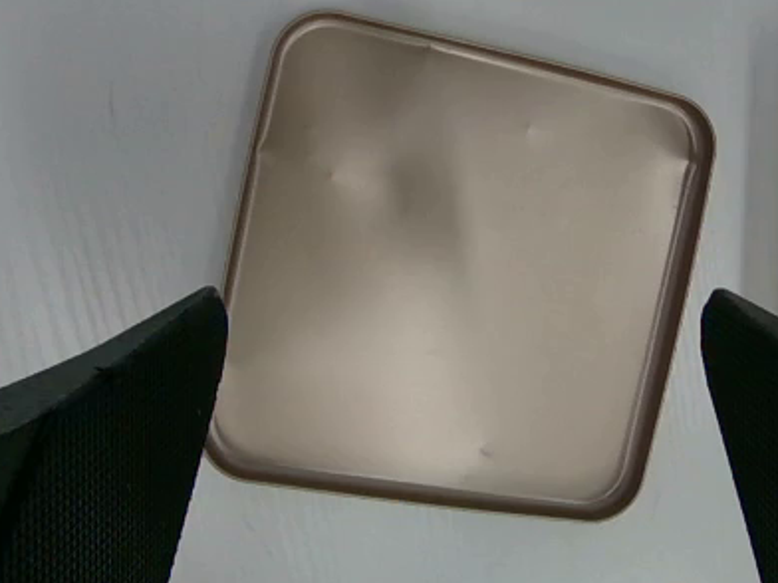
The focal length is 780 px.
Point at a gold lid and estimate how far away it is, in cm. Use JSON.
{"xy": [459, 262], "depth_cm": 32.1}
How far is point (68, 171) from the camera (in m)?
0.288
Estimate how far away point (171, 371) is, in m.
0.123
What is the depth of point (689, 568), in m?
0.355
